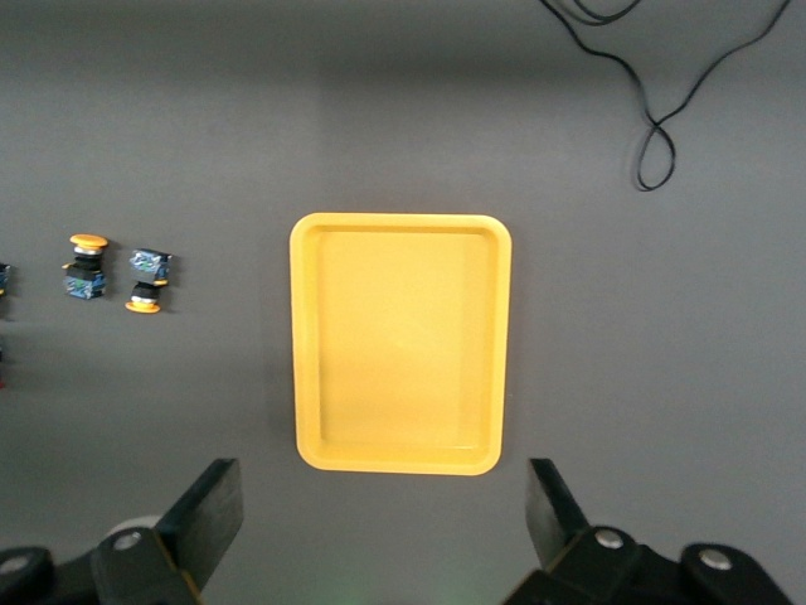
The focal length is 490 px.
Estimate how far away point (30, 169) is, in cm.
62.5
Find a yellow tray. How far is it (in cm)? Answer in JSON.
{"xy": [401, 340], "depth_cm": 63.5}
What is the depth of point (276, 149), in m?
0.603
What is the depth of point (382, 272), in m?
0.620
